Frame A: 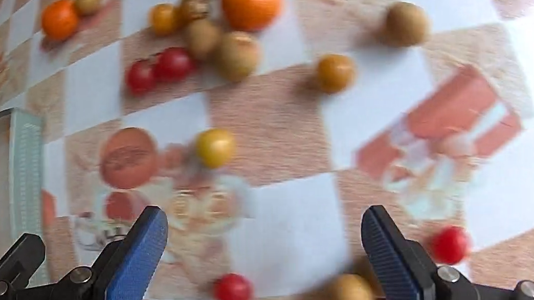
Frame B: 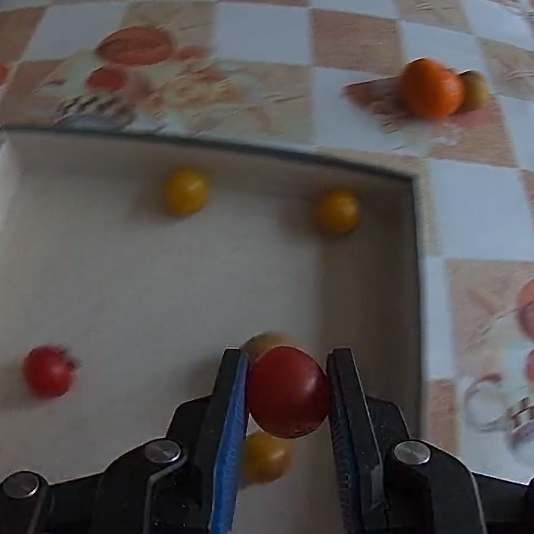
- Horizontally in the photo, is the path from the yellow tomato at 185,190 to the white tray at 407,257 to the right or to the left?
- right
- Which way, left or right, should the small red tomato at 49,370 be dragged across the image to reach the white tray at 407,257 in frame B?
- right
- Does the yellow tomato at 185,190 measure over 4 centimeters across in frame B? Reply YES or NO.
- NO
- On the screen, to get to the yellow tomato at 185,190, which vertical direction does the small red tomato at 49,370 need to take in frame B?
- up
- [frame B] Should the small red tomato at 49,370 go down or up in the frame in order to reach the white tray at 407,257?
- up
